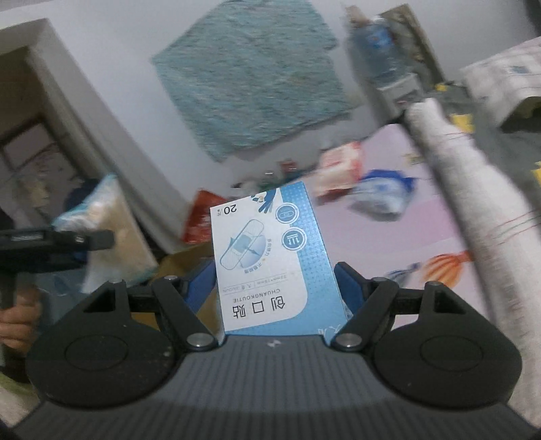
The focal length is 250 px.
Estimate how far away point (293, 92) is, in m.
1.675
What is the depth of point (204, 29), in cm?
148.2
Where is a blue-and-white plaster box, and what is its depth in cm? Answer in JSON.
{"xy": [270, 257], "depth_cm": 13.0}
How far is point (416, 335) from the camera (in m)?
0.054
